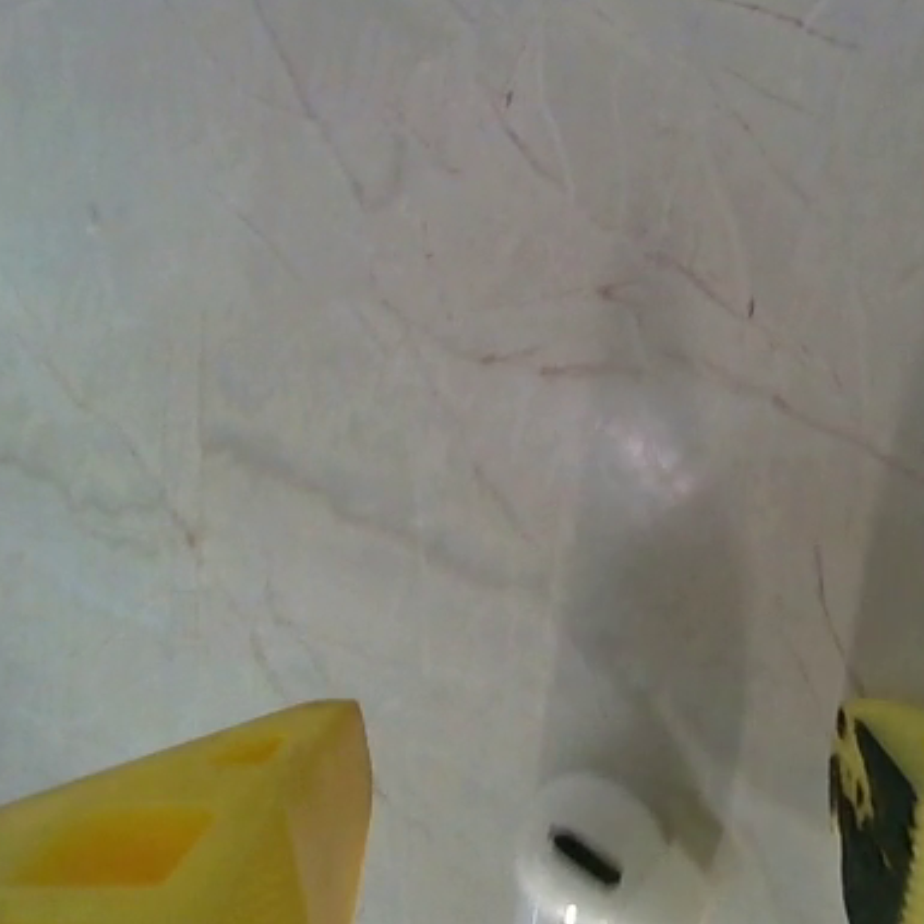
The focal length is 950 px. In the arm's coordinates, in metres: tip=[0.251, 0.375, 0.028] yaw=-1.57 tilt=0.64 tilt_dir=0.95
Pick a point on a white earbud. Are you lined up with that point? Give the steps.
White earbud: pixel (596, 884)
Spot straight below the gripper: (666, 696)
Offset right in the image ≈ -0.010 m
Offset up in the image ≈ -0.026 m
Image right, in the arm's axes = (cos(yaw), sin(yaw)) = (cos(-1.57), sin(-1.57)) = (0.001, -1.000)
Image up, in the arm's axes = (-sin(yaw), cos(yaw)) = (1.000, 0.001)
Move = offset right · image right + offset up · image up = -0.010 · (0.001, -1.000) + (-0.026) · (1.000, 0.001) = (-0.026, 0.010) m
Target = tip + move = (0.251, 0.375) + (-0.026, 0.010) = (0.225, 0.385) m
Length of the move = √((-0.026)² + 0.010²) = 0.028 m
Lined up (within 0.02 m)? 0.028 ≥ 0.02, so no
